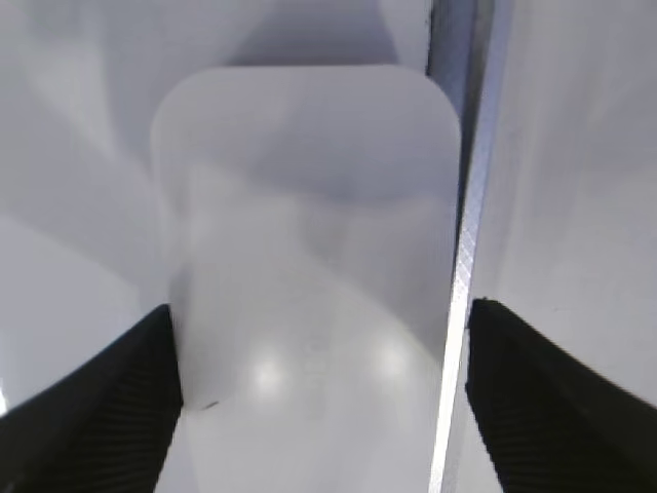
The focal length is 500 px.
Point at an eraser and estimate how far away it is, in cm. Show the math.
Position in the image: (309, 267)
Opposite edges: (172, 279), (450, 279)
Apparent size = 450 − 172 = 278 px
Physical size ≈ 6.0 cm
Distance from the camera = focal length × physical size ÷ apparent size = 500 × 6.0 ÷ 278 = 10.8 cm
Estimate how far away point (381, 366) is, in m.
0.118
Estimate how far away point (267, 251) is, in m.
0.107
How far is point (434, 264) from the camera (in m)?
0.110
